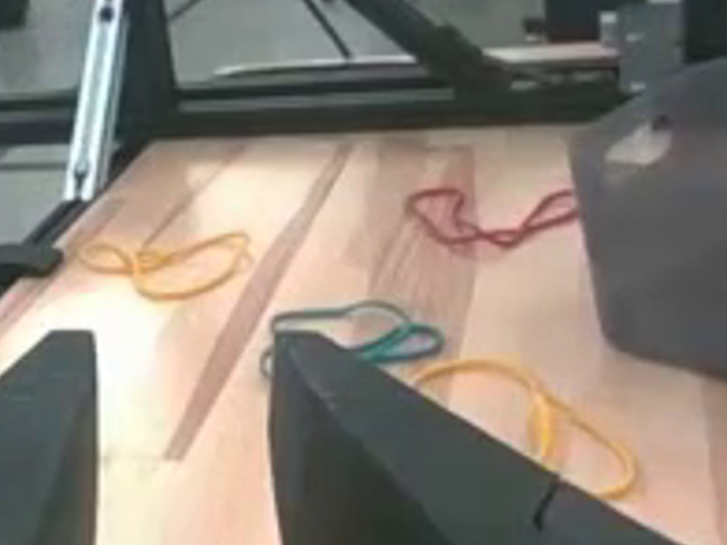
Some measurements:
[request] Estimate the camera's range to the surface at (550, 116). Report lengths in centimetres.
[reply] Looks like 76.8 centimetres.
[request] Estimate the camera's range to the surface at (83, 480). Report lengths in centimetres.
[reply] Looks like 8.2 centimetres.
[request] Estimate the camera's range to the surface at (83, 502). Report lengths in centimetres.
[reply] Looks like 8.3 centimetres.
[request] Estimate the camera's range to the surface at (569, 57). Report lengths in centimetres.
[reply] Looks like 84.8 centimetres.
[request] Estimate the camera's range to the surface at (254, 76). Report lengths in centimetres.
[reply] Looks like 86.9 centimetres.
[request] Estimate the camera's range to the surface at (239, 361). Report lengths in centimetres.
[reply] Looks like 52.3 centimetres.
